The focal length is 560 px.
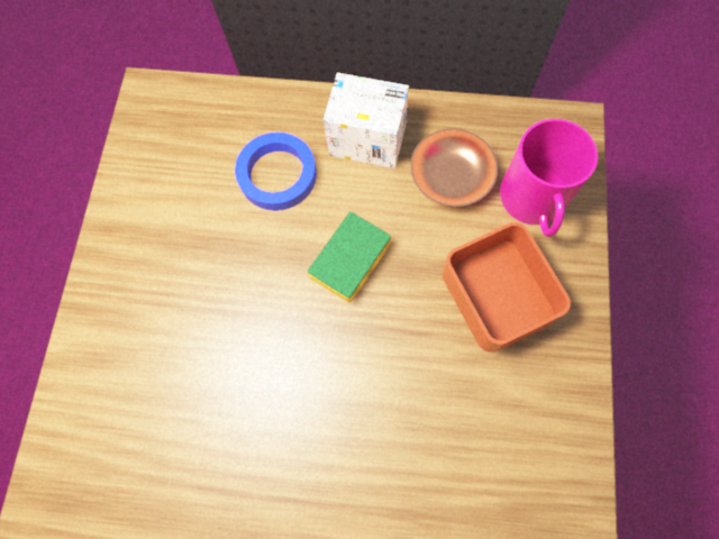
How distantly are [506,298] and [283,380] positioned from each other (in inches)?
11.86

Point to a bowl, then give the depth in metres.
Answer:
[454, 167], 0.773 metres

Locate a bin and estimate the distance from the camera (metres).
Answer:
[503, 286], 0.718 metres

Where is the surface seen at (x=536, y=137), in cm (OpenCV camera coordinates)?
(22.4, -16.6, 69.7)

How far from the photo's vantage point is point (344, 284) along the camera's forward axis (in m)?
0.700

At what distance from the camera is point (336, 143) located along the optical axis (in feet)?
2.468

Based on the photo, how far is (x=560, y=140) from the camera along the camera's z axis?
701mm

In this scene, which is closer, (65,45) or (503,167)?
(503,167)

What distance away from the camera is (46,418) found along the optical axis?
0.694 m

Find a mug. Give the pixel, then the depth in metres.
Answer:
(553, 163), 0.749 metres

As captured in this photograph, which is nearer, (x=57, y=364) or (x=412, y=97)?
(x=57, y=364)

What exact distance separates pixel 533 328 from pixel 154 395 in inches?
18.41

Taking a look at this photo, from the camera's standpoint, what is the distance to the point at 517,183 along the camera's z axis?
685mm

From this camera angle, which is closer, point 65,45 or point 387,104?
point 387,104

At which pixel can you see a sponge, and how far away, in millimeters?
(349, 256), 711 millimeters

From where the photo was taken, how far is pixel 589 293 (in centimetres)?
71.4

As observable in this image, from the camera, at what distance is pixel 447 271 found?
68.5cm

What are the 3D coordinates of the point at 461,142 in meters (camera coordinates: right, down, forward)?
(0.142, -0.178, 0.773)

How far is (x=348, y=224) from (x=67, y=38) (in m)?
1.568

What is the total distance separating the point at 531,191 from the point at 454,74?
75.7 cm

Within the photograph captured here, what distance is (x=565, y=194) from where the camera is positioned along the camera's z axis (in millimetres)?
659
